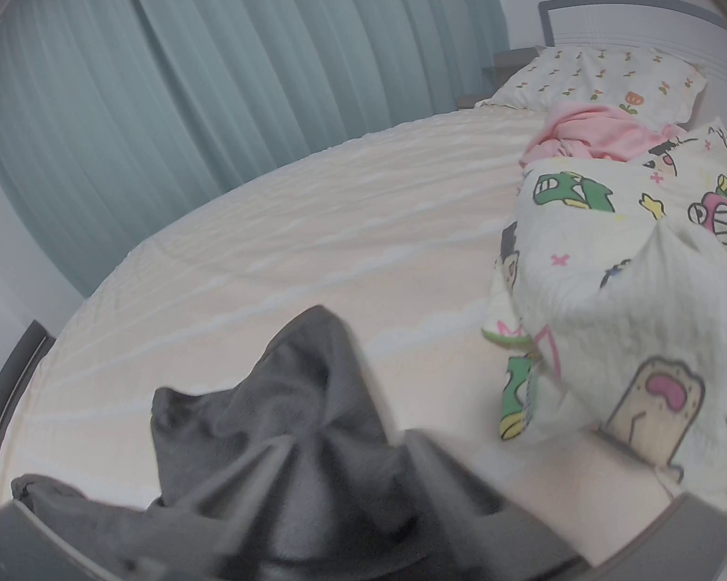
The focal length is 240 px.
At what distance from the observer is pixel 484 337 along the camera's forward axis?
121 mm

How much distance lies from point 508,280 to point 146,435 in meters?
0.261

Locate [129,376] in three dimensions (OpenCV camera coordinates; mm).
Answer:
(-247, 87, 178)

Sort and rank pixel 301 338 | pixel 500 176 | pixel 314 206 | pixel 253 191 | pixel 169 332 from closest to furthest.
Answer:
pixel 301 338 < pixel 169 332 < pixel 500 176 < pixel 314 206 < pixel 253 191

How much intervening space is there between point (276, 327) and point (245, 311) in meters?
0.049

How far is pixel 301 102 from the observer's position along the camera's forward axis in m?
0.929

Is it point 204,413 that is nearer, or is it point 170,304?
point 204,413

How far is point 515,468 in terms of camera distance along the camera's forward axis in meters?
0.073

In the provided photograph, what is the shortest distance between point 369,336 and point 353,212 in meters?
0.185

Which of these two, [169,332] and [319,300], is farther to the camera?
[169,332]

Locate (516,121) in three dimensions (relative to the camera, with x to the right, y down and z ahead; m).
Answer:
(0.385, -0.424, 0.488)

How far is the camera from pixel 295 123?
38.73 inches

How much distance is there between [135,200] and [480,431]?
175.3cm

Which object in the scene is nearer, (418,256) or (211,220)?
(418,256)

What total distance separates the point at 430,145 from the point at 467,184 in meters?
0.245

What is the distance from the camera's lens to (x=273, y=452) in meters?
0.086

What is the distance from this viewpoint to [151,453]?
109mm

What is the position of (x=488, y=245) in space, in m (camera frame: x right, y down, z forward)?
(0.094, -0.034, 0.173)

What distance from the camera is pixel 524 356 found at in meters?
0.096

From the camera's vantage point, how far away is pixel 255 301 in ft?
0.675

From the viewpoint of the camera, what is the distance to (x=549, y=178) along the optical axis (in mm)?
111

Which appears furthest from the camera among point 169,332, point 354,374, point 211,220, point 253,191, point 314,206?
point 253,191

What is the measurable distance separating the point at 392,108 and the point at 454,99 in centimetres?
36.1
